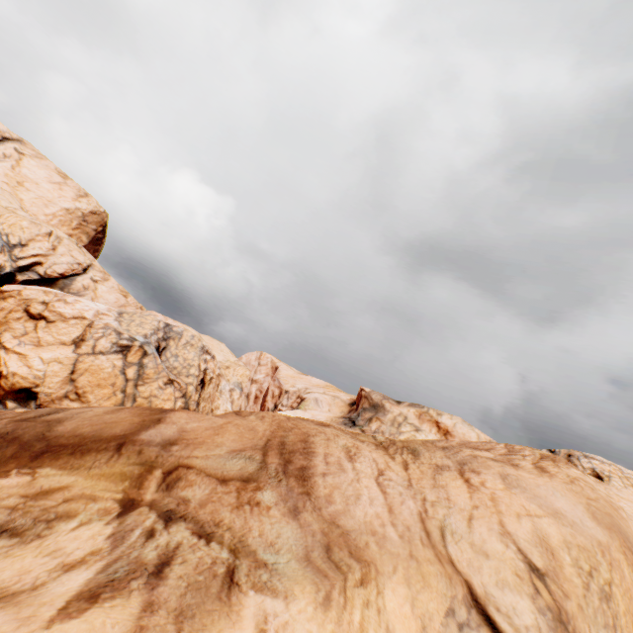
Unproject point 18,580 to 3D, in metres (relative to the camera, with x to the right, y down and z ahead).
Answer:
(-2.46, 2.17, 2.61)

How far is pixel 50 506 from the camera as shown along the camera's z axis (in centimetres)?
400

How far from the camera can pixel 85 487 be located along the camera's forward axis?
4398 mm

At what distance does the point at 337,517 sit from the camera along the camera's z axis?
15.2 ft

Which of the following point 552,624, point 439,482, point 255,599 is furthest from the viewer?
point 439,482

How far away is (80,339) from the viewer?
2839 cm

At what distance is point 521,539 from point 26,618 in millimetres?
6684

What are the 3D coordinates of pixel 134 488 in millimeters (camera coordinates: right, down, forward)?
(-2682, 2522, 4652)

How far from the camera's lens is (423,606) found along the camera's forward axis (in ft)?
12.1

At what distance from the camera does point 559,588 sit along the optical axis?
15.8 feet

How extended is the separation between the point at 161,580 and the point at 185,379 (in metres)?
35.1

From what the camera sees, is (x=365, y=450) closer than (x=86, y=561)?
No

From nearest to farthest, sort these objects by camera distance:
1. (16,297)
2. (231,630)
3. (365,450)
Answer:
1. (231,630)
2. (365,450)
3. (16,297)

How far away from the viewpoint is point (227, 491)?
191 inches

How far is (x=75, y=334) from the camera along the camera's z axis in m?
28.4

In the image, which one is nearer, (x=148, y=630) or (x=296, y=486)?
(x=148, y=630)

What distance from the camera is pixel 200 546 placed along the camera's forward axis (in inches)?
131

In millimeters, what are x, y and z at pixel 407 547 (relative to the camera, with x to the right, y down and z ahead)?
(1268, 3201, 4387)

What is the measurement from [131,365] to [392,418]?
88.9ft

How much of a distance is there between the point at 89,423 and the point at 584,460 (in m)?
95.8

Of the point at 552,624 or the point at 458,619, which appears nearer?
the point at 458,619

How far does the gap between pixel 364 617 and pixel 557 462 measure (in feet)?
26.4

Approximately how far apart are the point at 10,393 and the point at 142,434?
2832cm
